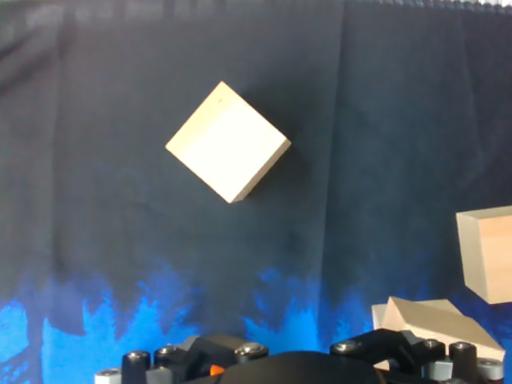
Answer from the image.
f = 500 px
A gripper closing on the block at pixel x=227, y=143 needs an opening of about 63 millimetres.
